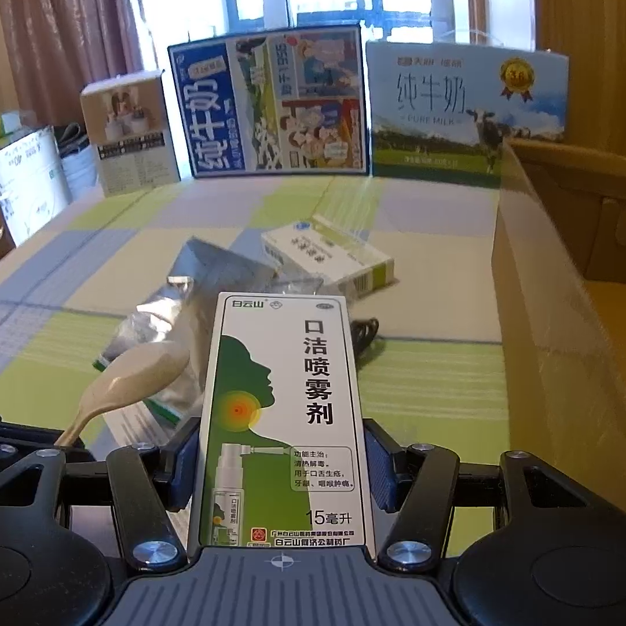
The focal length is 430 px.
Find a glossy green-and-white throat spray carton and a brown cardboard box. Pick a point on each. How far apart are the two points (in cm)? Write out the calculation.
Glossy green-and-white throat spray carton: pixel (282, 416), depth: about 13.1 cm
Brown cardboard box: pixel (590, 340), depth: about 12.2 cm
Gap across the image: about 10.8 cm
Depth gap = 13.1 - 12.2 = 0.9 cm
Total distance = sqrt(gap across the image^2 + depth gap^2) = sqrt(10.8^2 + 0.9^2) = 10.8 cm
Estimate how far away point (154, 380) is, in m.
0.200
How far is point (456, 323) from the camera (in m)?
0.330
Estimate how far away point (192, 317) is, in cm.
30.2
